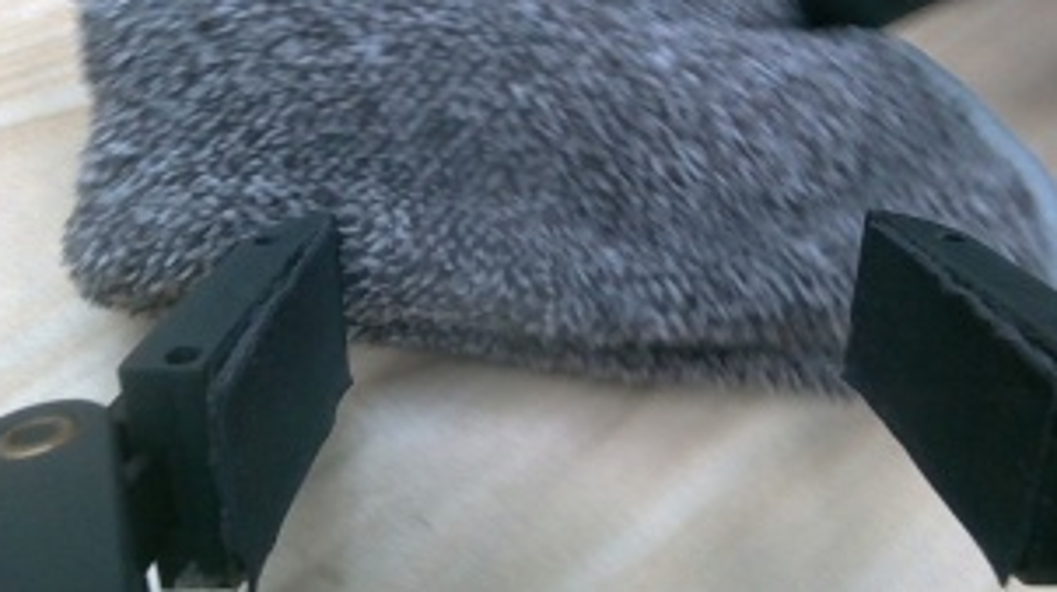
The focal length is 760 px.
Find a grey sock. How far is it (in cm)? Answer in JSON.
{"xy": [537, 124], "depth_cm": 10.0}
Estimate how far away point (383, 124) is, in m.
0.10
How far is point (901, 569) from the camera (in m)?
0.12
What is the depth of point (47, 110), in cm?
12.9
